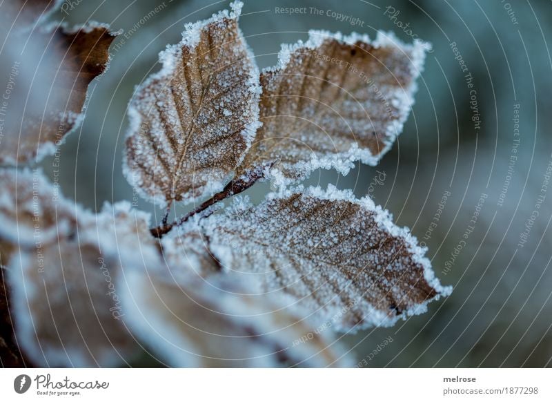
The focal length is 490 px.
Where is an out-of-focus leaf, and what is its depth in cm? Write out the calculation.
Position in the image: (218, 315)
Edges: (125, 275), (350, 365)
Span in the image = sqrt((350 - 125)**2 + (365 - 275)**2) = 242 px
Real span ~ 5.4 cm
Distance from the camera = focal length * real span / span in the image = 490 * 5.4 / 242 = 10.9 cm
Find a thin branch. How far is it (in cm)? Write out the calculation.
Position in the image: (210, 202)
Edges: (152, 235), (261, 173)
Span in the image = sqrt((261 - 152)**2 + (235 - 173)**2) = 125 px
Real span ~ 2.8 cm
Distance from the camera = focal length * real span / span in the image = 490 * 2.8 / 125 = 11.0 cm
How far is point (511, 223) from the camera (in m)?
0.113
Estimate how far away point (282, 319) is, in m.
0.109
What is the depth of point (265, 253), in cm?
10.9
